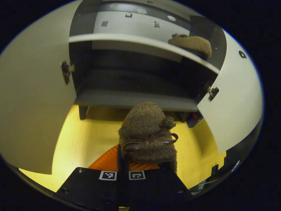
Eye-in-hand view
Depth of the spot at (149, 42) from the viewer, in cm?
18.0 centimeters
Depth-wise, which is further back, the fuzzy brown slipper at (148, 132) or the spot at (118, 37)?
the spot at (118, 37)
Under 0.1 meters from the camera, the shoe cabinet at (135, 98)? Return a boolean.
false
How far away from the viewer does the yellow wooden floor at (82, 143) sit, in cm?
25.2 centimeters
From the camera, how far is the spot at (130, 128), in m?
0.133 meters
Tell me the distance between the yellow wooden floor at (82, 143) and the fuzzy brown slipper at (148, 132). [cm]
26.3 centimeters
